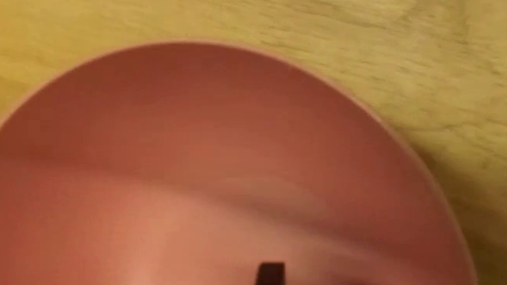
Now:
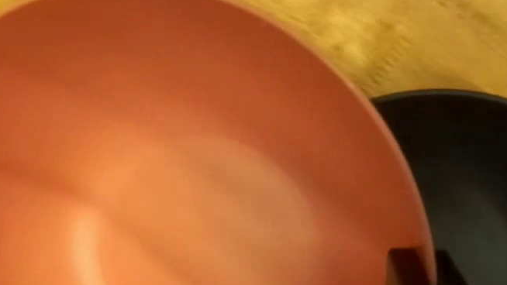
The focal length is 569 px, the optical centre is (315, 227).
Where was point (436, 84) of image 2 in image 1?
out of view
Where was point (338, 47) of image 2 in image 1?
out of view
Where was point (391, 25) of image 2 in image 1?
out of view
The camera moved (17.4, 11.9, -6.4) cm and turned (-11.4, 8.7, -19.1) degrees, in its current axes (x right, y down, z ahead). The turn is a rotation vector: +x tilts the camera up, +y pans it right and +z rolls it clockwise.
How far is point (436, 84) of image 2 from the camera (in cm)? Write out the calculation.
In image 1: out of view, so can't triangulate
Estimated depth ≈ 26.5 cm
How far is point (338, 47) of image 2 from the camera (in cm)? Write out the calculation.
In image 1: out of view, so can't triangulate
Estimated depth ≈ 26.6 cm
